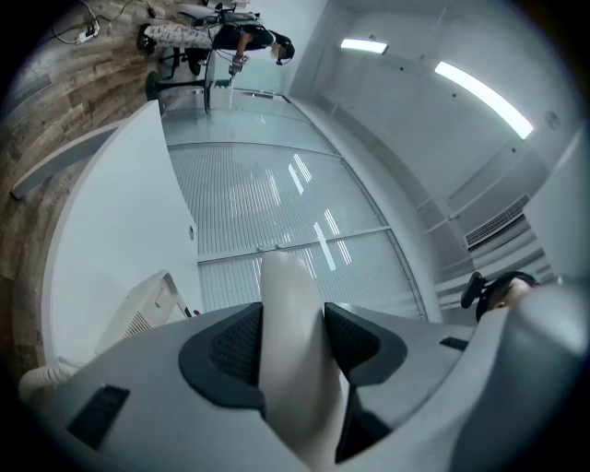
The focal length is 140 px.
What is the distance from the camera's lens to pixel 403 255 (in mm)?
1173

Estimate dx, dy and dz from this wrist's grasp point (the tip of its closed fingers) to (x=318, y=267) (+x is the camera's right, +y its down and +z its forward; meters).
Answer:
(0.135, 0.149, 0.714)

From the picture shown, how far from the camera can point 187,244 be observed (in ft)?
1.593

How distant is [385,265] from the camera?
105.2cm

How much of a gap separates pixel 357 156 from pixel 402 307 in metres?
2.096

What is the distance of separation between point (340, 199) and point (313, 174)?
35.3 centimetres

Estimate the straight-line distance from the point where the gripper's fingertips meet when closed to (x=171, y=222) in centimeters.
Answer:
45.9

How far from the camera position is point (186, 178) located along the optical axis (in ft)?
2.628

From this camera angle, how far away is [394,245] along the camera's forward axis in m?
1.226

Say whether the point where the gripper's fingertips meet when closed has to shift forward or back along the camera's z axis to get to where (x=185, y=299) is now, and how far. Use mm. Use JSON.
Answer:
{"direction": "forward", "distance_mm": 253}

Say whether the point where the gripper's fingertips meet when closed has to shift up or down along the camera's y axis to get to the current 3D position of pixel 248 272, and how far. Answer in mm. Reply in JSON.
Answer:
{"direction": "down", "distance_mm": 140}

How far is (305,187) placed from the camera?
1.137 meters

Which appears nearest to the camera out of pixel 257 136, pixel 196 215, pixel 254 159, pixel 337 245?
pixel 196 215

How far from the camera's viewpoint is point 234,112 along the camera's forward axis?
1.544 meters

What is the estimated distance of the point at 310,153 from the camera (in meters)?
1.488

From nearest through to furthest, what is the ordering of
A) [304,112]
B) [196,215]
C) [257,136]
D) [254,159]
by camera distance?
[196,215] < [254,159] < [257,136] < [304,112]

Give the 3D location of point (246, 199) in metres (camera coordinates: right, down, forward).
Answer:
(-0.317, -0.230, 0.878)

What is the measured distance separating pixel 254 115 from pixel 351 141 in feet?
5.803

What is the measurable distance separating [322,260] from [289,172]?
2.630 feet

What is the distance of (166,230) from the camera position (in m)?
0.307

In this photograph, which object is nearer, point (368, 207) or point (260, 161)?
point (260, 161)

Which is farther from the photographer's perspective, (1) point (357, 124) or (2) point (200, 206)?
(1) point (357, 124)

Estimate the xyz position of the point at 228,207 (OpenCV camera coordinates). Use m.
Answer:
(-0.409, -0.163, 0.802)

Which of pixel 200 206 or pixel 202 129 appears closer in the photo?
pixel 200 206

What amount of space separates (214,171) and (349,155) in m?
1.819

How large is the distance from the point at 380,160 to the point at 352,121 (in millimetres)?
1237

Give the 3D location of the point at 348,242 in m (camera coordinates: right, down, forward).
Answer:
(0.407, 0.064, 1.010)
